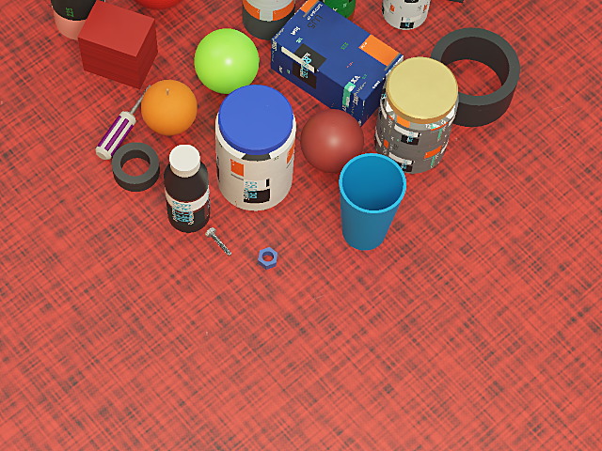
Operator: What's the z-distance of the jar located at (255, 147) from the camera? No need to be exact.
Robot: about 1.4 meters
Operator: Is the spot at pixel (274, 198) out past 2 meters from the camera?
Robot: no
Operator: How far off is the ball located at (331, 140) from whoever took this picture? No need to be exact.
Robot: about 1.5 meters
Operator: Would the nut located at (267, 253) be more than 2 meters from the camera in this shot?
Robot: no
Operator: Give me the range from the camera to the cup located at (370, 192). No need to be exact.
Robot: about 1.5 meters
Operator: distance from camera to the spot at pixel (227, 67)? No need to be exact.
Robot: about 1.5 meters
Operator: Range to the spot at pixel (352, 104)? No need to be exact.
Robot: about 1.6 meters
